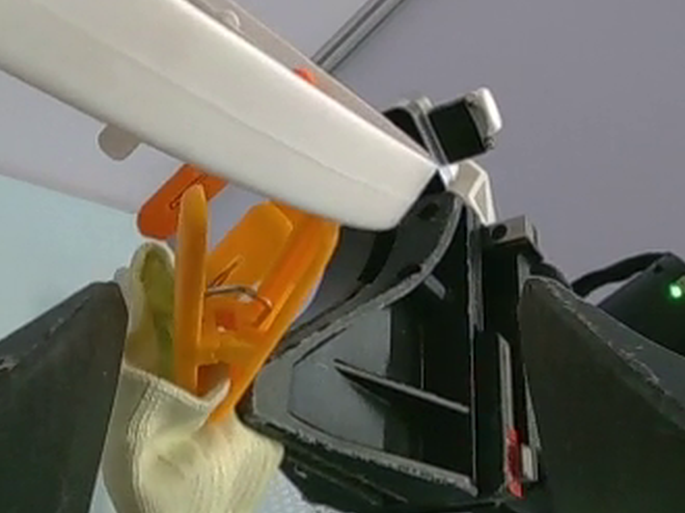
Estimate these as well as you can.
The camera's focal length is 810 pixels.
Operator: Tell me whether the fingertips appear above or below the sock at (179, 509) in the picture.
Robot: The fingertips appear above the sock at (179, 509) in the picture.
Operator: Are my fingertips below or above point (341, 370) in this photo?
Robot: The fingertips appear above point (341, 370) in the photo.
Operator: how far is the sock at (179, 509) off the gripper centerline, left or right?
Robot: My estimate is 0.033 metres left.
